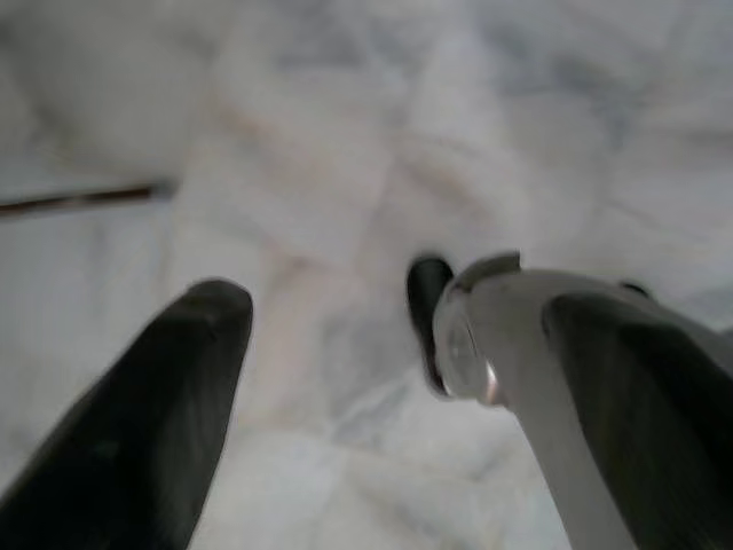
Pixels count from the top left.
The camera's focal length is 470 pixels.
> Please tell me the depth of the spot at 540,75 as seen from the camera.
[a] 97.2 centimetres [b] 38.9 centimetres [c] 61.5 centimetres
[c]
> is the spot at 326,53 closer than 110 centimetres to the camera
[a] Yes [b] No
[a]
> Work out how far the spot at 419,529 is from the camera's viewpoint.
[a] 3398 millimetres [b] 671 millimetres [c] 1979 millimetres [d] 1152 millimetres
[b]
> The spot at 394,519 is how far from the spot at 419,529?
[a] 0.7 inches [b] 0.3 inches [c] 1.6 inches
[c]
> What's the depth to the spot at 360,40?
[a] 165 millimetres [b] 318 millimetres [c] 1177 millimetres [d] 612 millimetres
[d]
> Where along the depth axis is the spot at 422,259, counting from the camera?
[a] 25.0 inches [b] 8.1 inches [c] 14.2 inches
[a]
